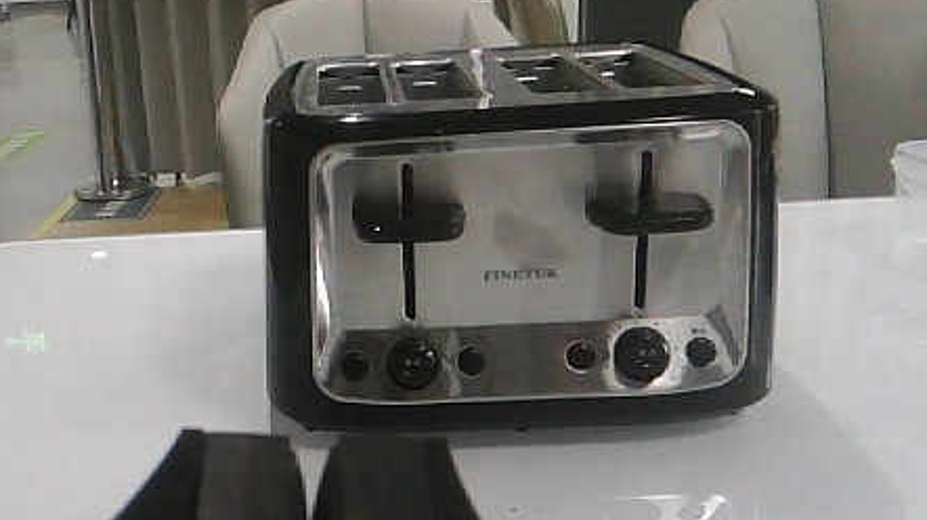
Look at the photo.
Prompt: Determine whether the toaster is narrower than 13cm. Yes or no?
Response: No

